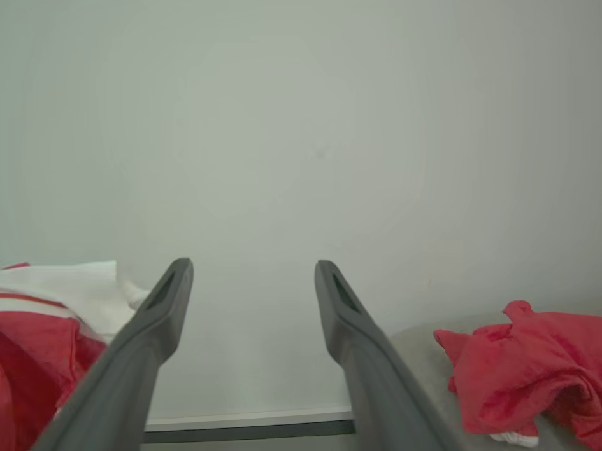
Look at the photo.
How far off is the spot at (481, 107) from whoever took this picture, in cm?
Answer:
52.5
Please tell me the depth of the spot at (476, 38) as seen from the camera. (Unit: cm)
Answer:
50.2
I need the actual distance from the spot at (227, 258) to the spot at (106, 121), not the on-screen one. (Unit: cm)
Answer:
32.6
Please tell me the depth of the spot at (227, 258) as seen from the camera. (Unit: cm)
Answer:
57.8
Depth estimate for the spot at (477, 348), please. (Unit: cm)
Answer:
30.0
What depth does the camera see the spot at (106, 121) at, in cm?
Answer:
51.4
